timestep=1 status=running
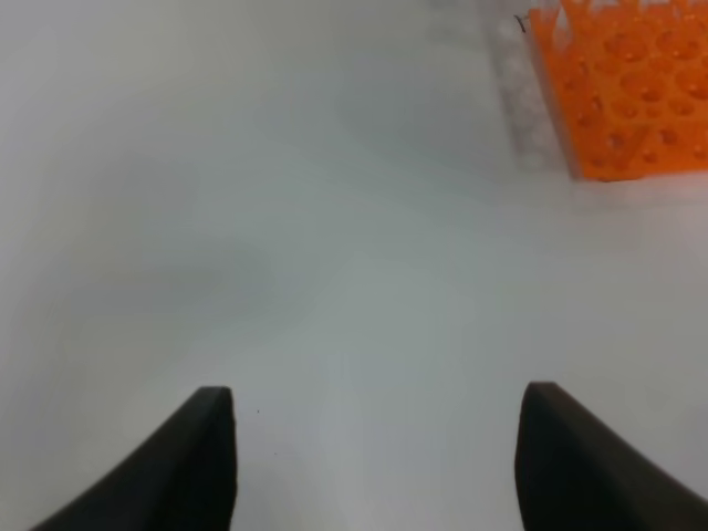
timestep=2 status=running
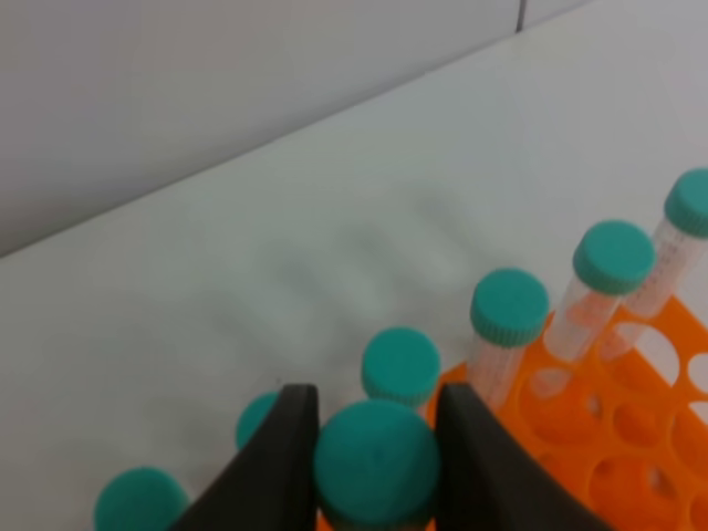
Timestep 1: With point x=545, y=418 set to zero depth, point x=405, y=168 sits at 35 centimeters.
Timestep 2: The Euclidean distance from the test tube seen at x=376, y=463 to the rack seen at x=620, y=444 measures 15 centimeters.
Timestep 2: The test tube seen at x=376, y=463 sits 10 centimeters from the camera.
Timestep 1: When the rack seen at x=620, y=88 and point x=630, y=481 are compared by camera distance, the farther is the rack seen at x=620, y=88.
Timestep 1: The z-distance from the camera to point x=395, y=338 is 39 centimeters.
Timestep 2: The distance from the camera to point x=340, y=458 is 10 centimeters.
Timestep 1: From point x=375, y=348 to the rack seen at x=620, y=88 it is 23 centimeters.
